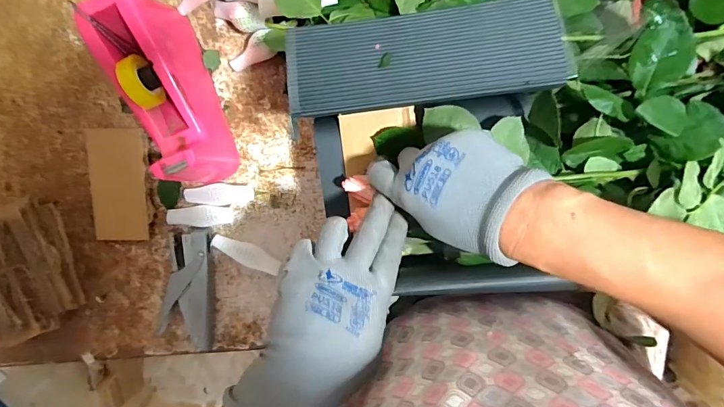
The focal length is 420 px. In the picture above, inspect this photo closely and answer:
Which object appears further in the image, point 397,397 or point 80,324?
point 80,324

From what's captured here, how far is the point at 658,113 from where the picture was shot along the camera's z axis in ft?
1.163

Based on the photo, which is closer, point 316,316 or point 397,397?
point 397,397

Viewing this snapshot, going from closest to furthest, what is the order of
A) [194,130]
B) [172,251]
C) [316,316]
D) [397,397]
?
[397,397]
[316,316]
[194,130]
[172,251]

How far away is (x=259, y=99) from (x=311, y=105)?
191 millimetres

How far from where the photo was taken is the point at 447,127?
1.254 feet

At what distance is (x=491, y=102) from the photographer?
0.405 meters

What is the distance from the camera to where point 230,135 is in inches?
19.82

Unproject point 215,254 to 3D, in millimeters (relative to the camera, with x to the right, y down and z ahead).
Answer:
(-185, 64, 525)

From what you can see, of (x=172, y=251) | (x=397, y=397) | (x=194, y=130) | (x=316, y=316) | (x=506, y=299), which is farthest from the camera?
(x=172, y=251)

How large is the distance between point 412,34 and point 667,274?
236 millimetres

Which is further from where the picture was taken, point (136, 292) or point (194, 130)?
point (136, 292)

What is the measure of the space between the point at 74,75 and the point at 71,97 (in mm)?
28

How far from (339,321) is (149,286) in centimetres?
35.0

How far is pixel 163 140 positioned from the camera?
44.5 centimetres

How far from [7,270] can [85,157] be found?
0.154 meters

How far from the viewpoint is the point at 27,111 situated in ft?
1.694

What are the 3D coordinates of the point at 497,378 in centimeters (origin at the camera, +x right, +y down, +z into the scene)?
(8.3, 10.6, 26.0)

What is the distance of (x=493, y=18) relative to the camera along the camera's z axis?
324mm

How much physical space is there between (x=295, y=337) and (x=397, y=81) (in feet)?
0.682

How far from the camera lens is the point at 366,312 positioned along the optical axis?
30.8cm

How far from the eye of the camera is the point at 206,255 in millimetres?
509

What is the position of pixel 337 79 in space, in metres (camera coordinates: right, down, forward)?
(-0.020, -0.099, 0.332)
